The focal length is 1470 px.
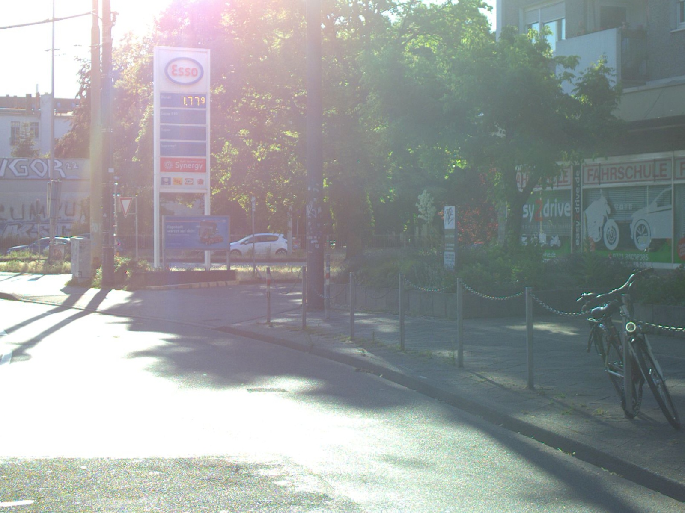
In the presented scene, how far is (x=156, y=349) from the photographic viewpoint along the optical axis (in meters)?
20.0

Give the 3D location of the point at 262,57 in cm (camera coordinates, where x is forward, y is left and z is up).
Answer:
(5013, 273, 677)

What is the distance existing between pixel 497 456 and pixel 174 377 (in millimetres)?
6491

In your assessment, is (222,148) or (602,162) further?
(222,148)

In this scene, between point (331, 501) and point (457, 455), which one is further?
point (457, 455)

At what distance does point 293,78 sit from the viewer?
48.7 m

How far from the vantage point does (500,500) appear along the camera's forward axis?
28.3ft

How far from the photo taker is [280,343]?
21.8m

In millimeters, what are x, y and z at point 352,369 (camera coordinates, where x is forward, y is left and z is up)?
(17504, -120, -1343)

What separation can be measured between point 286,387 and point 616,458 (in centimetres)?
582

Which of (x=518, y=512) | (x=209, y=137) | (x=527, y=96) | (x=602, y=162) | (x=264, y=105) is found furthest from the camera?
(x=264, y=105)

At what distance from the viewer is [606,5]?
33451 mm

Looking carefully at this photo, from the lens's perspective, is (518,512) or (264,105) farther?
(264,105)

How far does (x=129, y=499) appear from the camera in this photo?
8.49 meters

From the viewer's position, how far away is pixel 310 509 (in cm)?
825

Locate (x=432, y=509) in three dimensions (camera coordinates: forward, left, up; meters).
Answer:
(8.32, -0.51, -1.42)

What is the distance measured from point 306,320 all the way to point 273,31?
2718cm

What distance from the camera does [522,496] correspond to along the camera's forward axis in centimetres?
891

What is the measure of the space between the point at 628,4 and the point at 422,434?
24.0 m

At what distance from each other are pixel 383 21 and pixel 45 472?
42377mm

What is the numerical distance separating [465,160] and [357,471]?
1936cm

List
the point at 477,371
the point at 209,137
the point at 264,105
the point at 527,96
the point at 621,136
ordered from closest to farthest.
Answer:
the point at 477,371
the point at 527,96
the point at 621,136
the point at 209,137
the point at 264,105

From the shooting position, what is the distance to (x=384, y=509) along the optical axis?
8326 mm
